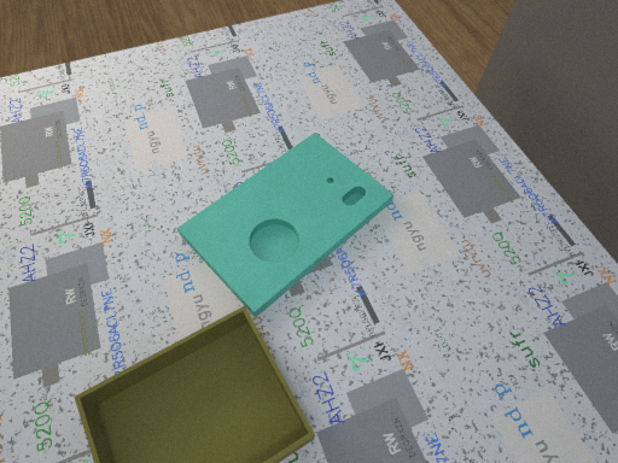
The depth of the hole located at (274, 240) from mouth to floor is 1.0 cm.
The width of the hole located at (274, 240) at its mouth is 4.3 cm.
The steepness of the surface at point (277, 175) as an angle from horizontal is 0 deg.
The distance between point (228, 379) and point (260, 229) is 13.2 cm.
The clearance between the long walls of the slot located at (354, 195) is 1.4 cm.
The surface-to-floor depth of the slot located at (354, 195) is 1.1 cm.
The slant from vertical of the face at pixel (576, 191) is 0 deg.
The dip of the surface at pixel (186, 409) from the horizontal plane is 0 deg.
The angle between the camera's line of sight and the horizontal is 59 deg.
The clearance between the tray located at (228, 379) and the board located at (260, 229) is 0.5 cm.
